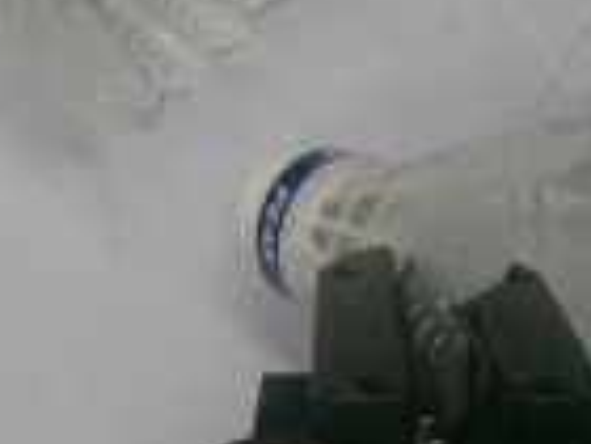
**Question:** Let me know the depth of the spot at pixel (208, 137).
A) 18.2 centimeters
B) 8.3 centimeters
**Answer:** A

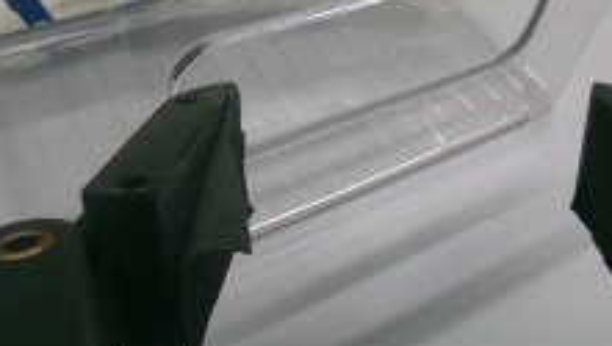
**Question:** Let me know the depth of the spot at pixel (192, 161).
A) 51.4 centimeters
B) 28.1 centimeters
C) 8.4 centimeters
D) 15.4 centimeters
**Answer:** C

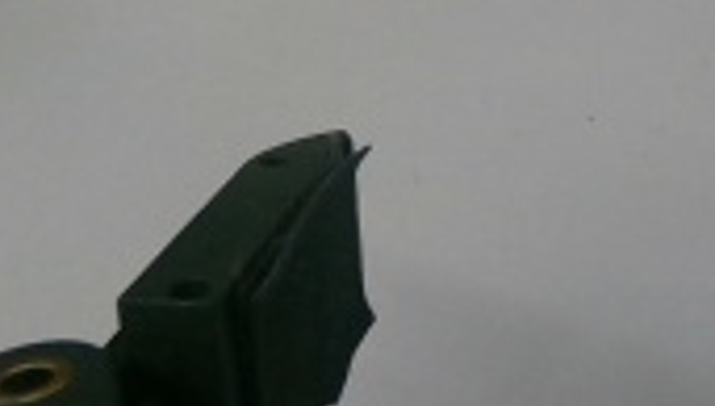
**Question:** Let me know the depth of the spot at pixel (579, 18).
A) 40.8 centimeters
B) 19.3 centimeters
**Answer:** B

